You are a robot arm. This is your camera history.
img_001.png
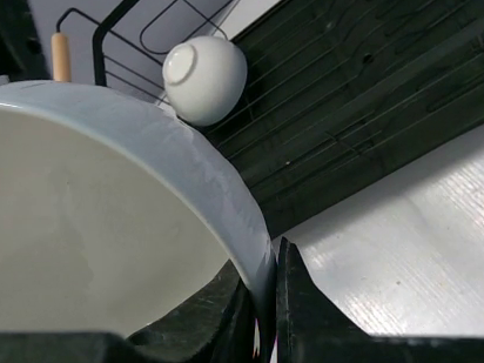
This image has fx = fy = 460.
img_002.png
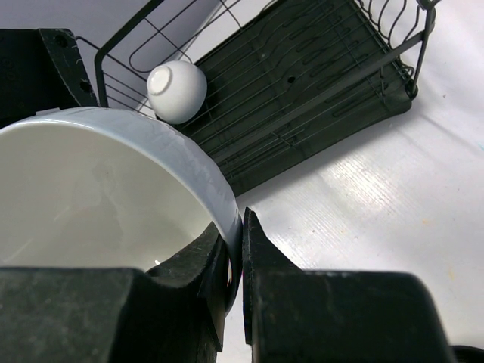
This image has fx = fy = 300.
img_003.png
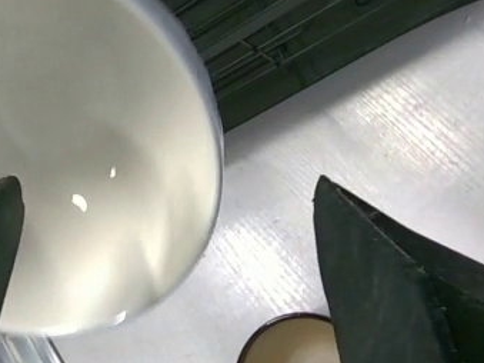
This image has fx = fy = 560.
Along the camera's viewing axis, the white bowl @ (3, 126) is 6.3 inches out.
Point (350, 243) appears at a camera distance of 4.7 inches.
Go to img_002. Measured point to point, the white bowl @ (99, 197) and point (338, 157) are 15.4 inches apart.
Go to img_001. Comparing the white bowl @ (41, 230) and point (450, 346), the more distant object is the white bowl @ (41, 230).
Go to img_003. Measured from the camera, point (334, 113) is 18.8 inches away.
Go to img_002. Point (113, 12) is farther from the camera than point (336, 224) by 5.6 inches.
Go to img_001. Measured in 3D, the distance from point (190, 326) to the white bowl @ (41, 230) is 3.8 inches.
